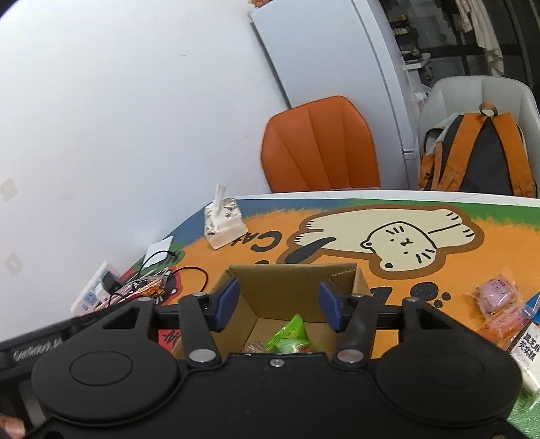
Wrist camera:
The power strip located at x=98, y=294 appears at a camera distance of 502 millimetres.
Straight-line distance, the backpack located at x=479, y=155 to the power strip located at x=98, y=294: 1058 millimetres.
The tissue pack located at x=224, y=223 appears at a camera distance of 539 millimetres.
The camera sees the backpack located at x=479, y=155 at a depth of 496 millimetres.
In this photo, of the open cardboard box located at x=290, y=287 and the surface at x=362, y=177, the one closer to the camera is the open cardboard box located at x=290, y=287.
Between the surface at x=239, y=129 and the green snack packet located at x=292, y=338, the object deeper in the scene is the surface at x=239, y=129.
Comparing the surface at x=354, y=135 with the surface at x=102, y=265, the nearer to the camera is the surface at x=102, y=265.
